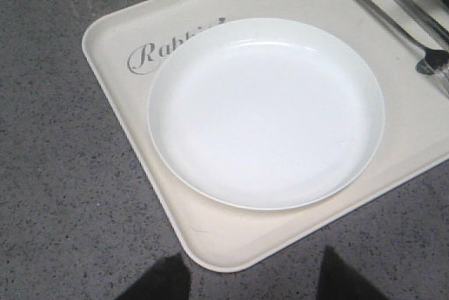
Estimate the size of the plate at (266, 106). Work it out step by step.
Physical span ~ 18.4 cm
Edge pixels: (148, 114), (384, 114)
Span in the image = 384 - 148 = 236 px
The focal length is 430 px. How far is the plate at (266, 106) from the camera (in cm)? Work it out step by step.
Depth = focal length * physical span / span in the image = 430 * 18.4 / 236 = 33.5 cm
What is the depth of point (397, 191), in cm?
32.3
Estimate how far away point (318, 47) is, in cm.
37.3
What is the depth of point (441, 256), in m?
0.300
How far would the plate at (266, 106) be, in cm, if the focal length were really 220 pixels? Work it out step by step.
Depth = focal length * physical span / span in the image = 220 * 18.4 / 236 = 17.2 cm
